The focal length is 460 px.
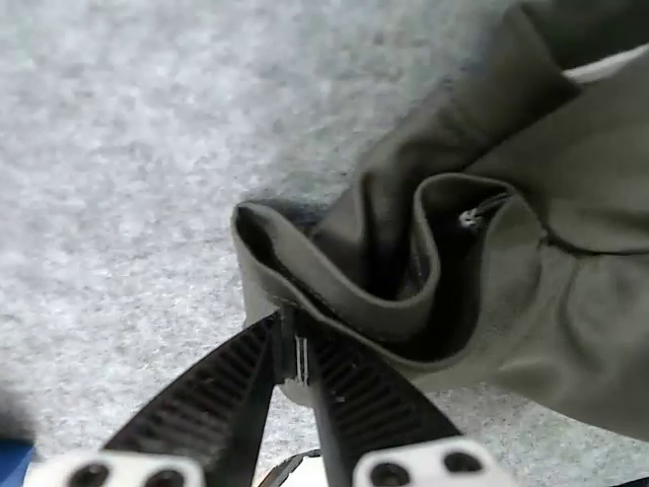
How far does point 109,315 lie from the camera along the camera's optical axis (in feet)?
0.466

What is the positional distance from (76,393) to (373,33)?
0.504ft

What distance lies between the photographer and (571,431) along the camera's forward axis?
0.637ft

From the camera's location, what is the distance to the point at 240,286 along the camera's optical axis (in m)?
0.138

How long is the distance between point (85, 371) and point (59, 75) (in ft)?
0.336

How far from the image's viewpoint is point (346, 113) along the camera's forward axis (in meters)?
0.106

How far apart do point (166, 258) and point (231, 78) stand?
0.180 ft

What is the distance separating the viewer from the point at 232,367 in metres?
0.101

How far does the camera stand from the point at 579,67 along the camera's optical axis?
99mm

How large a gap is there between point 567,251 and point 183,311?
114 mm

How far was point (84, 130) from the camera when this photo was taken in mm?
106

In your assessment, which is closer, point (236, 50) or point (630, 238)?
point (236, 50)

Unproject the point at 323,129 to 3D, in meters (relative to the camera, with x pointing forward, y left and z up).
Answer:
(0.109, -0.003, 0.026)

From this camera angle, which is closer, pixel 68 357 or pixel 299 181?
pixel 299 181

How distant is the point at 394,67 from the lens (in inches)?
3.97

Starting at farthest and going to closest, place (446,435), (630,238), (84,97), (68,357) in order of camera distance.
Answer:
(68,357) > (630,238) > (84,97) > (446,435)

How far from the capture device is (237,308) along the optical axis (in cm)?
14.4

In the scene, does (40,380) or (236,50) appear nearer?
(236,50)

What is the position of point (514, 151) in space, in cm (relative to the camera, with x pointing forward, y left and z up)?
(10.7, -4.6, 2.0)

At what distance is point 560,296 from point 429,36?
86mm

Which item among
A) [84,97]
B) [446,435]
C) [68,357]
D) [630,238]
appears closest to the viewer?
[446,435]

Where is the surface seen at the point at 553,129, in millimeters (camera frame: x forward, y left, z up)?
(103, -53, 25)

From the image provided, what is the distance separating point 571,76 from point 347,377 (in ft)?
0.261
